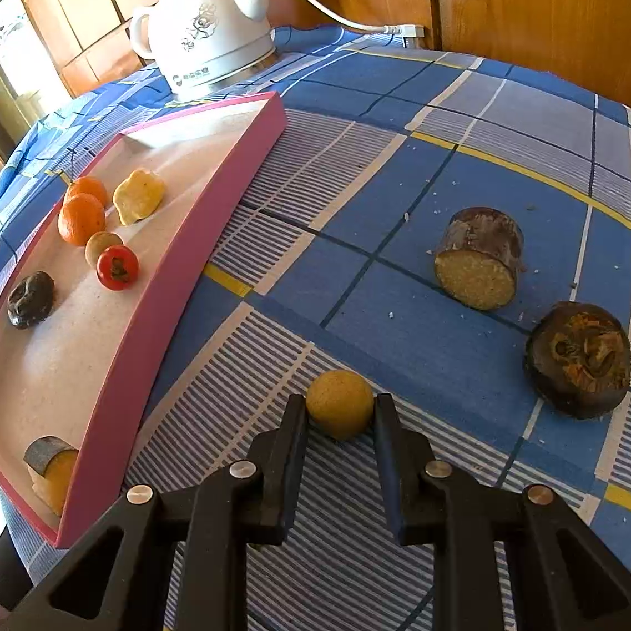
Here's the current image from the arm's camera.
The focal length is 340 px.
[request] Would a coin placed midway between the cut dark-skinned chunk and the dark round fruit at (578, 359) be on the left of the dark round fruit at (578, 359) in the photo?
[A] yes
[B] no
[reply] A
[request] If a sheet were pulled sideways across the picture so it covered the cut dark-skinned chunk before the red fruit at (117, 267), which side would it come from, left or right?
[A] left
[B] right
[reply] B
[request] A robot reported the red fruit at (117, 267) as the more distant object compared with the white kettle. Was that report accurate?
[A] no
[B] yes
[reply] A
[request] To make space for a caption beside the white kettle, away from the dark round fruit at (578, 359), should the image be padded on the left or right edge?
[A] left
[B] right
[reply] A
[request] Suppose the lens faces south horizontally: is the red fruit at (117, 267) more to the east or west of the image centre?
[A] west
[B] east
[reply] B
